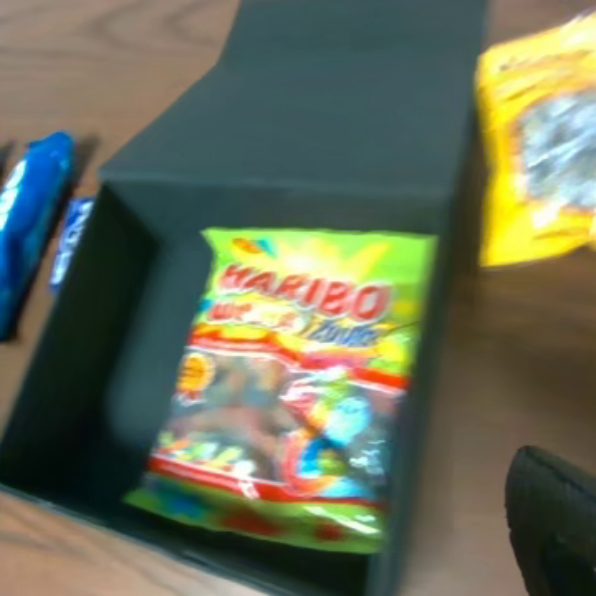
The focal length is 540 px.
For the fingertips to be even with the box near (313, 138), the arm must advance 0.244 m.
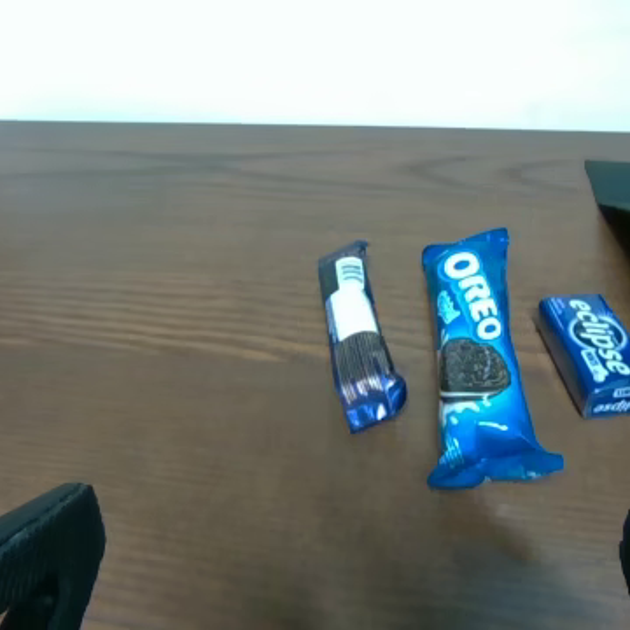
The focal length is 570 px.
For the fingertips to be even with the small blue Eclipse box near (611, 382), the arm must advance 0.171 m.
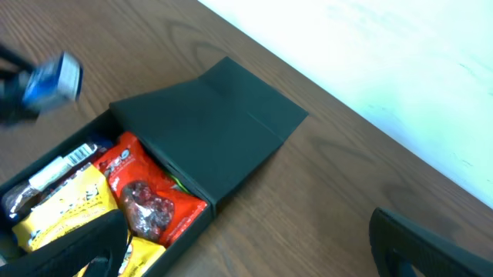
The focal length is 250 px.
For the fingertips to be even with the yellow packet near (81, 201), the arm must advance 0.161 m.
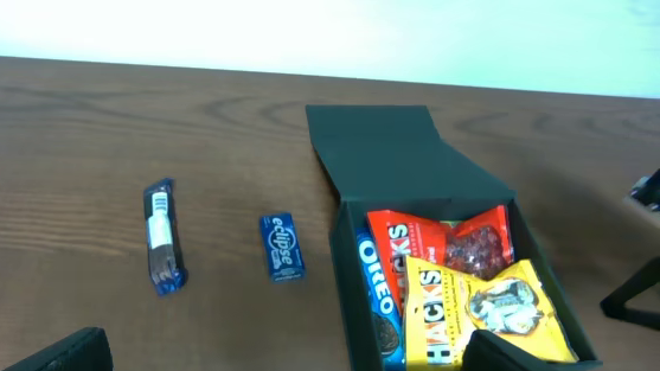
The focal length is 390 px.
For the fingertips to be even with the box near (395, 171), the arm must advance 0.380 m.
